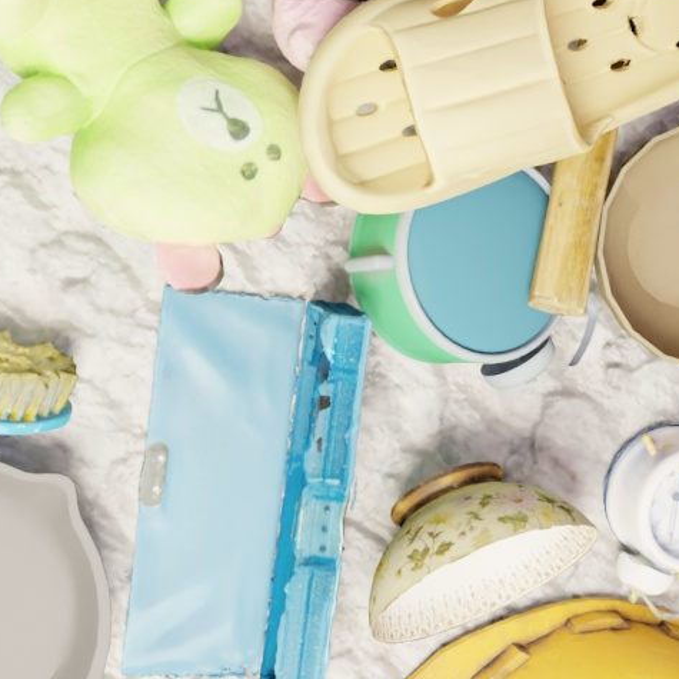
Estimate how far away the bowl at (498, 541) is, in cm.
76.3
